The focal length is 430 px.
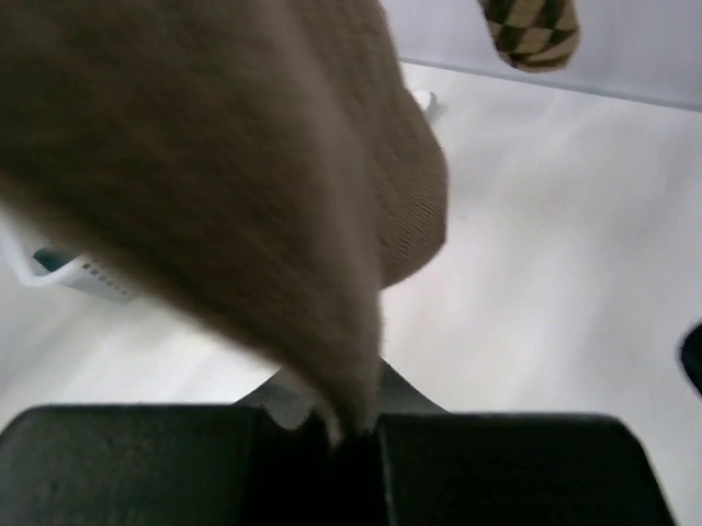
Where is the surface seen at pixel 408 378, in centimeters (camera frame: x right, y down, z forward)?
(4.9, 9.5, 36.4)

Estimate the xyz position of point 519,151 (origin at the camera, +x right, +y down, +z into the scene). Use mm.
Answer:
(194, -132, 492)

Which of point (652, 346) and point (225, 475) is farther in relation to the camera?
point (652, 346)

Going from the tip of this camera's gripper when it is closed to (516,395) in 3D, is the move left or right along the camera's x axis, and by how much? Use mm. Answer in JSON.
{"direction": "right", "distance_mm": 133}

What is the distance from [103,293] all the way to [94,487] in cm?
50.3

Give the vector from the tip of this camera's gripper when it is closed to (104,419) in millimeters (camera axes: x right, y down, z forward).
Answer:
(-16, -8, -115)

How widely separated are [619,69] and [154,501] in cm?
63.2

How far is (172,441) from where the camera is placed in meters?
0.033

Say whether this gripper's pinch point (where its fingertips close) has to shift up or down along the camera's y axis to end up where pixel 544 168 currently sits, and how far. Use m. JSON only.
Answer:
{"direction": "up", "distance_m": 0.128}

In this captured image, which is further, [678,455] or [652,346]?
[652,346]

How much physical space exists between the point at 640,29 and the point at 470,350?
40.6cm

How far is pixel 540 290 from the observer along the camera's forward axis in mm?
383

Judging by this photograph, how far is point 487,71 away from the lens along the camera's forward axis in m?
0.603

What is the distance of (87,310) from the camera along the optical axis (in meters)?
0.507

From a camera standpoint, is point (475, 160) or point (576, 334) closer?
point (576, 334)

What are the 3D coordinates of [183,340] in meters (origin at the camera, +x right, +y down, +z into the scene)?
(-0.174, 0.077, 0.446)

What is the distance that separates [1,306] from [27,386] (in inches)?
6.21

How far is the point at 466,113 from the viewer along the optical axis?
55.5 centimetres

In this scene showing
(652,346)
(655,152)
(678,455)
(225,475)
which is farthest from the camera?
(655,152)

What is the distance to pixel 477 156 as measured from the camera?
0.503 m

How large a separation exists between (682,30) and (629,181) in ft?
0.563

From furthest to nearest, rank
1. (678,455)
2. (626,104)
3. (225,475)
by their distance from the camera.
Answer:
(626,104), (678,455), (225,475)

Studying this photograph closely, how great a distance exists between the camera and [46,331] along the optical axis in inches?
19.85

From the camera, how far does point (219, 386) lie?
40.4cm

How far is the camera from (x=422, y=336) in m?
0.384

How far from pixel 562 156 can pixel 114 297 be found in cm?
52.4

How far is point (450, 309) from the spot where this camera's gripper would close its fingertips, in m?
0.263
